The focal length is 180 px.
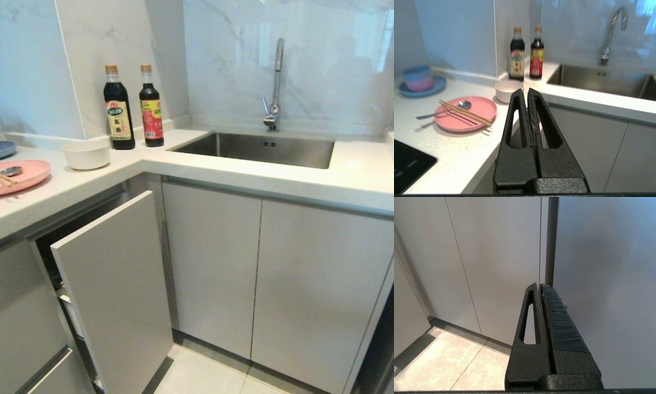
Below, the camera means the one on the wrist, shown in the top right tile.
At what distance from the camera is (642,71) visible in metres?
1.084

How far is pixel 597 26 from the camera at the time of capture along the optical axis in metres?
1.146

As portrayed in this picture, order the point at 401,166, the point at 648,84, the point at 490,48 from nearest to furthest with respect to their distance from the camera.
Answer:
the point at 401,166, the point at 490,48, the point at 648,84

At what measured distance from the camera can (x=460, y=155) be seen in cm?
43.1

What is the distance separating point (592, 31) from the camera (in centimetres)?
116.5

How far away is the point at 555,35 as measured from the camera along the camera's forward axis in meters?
1.263

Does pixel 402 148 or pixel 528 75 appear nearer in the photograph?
pixel 402 148

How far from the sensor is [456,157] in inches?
16.81

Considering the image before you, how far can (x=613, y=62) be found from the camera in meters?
1.204

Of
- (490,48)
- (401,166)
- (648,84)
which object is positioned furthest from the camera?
(648,84)

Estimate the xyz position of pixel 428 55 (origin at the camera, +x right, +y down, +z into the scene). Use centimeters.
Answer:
(-48.5, -21.7, 86.2)

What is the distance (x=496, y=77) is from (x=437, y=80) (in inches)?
11.14

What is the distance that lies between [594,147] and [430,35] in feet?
2.986

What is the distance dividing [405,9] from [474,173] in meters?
0.764

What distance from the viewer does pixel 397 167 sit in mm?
379

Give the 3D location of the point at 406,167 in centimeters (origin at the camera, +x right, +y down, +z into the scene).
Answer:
(-26.8, 15.6, 38.1)

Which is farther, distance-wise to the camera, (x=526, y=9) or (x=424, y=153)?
(x=526, y=9)

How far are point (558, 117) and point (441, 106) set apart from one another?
1.633 feet

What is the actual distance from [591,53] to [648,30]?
31.5 centimetres

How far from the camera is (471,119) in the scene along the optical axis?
21.76 inches

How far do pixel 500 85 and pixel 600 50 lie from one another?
80.7cm

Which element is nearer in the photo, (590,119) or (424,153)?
(424,153)

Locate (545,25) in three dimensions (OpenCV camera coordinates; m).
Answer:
(0.134, -0.502, 1.253)
